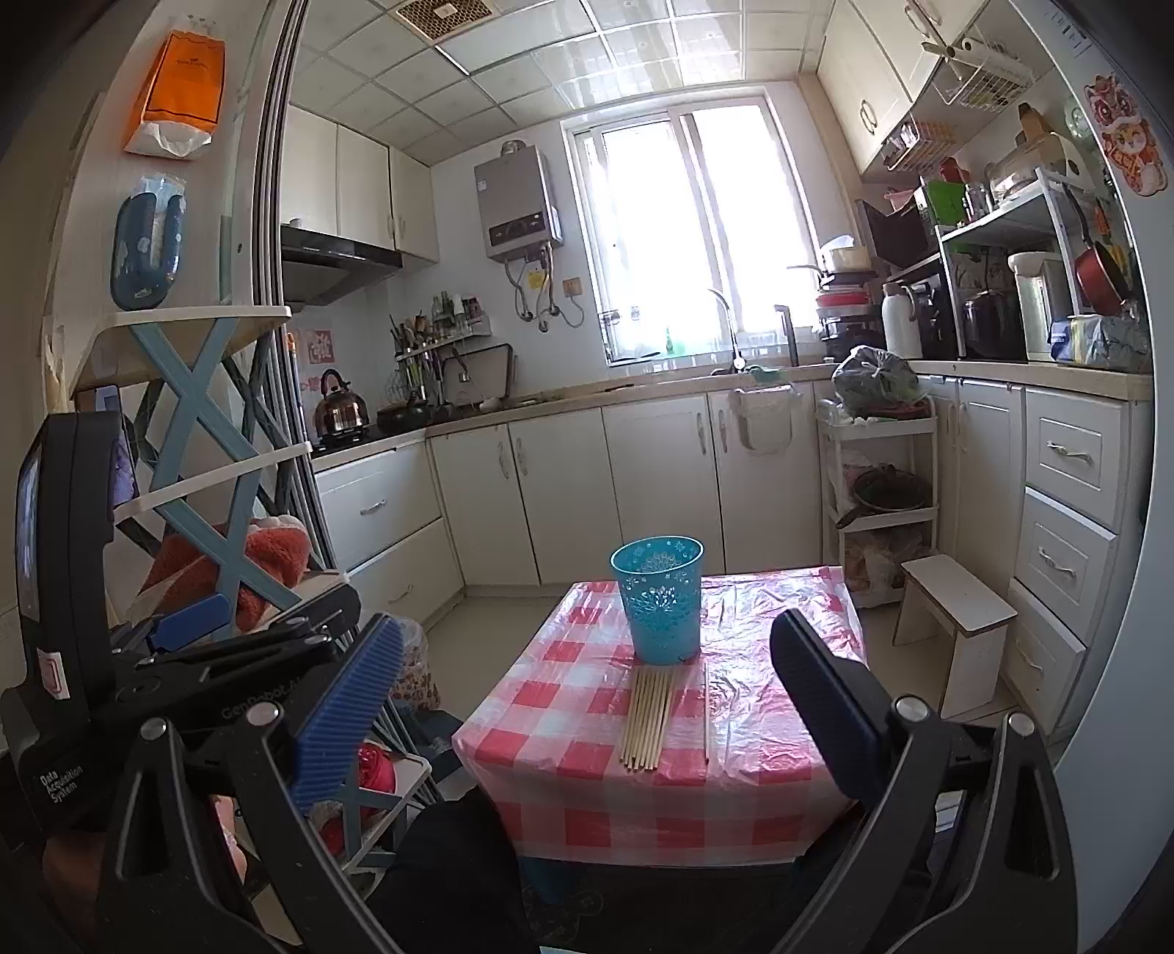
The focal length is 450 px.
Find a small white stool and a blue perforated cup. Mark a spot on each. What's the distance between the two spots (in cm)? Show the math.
Small white stool: at (943, 591), depth ≈ 81.8 cm
Blue perforated cup: at (650, 607), depth ≈ 59.0 cm
Offset across the image ≈ 78.1 cm
Depth offset = 81.8 − 59.0 = 22.8 cm
Total distance = √(offset across the image² + depth offset²) = √(78.1² + 22.8²) = 81.4 cm
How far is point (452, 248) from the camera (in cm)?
209.9
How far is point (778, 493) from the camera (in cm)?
148.2
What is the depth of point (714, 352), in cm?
197.5
